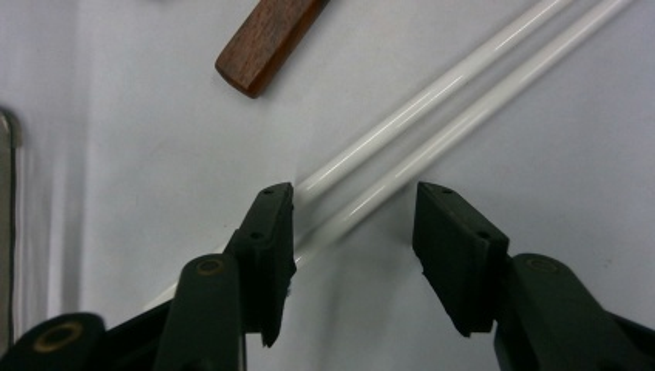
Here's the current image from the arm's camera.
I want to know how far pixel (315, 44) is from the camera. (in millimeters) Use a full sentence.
The camera is separated from pixel (315, 44) by 106 millimeters.
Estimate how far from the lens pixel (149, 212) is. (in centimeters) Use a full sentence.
From the viewpoint of this photo, pixel (149, 212) is 12.0 centimeters away.
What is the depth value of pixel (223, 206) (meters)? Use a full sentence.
The z-distance from the camera to pixel (223, 206) is 0.116 meters.
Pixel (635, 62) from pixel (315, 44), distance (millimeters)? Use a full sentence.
The real-world distance between pixel (635, 62) and pixel (315, 44) is approximately 94 millimeters.
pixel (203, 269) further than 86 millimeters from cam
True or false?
false
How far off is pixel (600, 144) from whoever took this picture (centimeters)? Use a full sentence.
From the lens, pixel (600, 144) is about 10.0 centimeters away.
